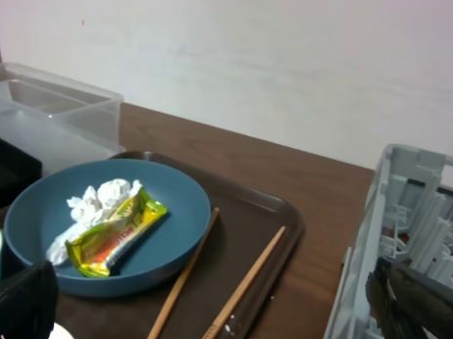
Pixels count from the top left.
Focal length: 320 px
Prompt: Approach-axis distance from fingertips to the blue plate at x=37, y=217, please. In inches, please.
Response: 8.5in

Prompt: Give the lateral move that would center the gripper on the blue plate at x=37, y=217. In inches, please.
Response: Left by 7.2in

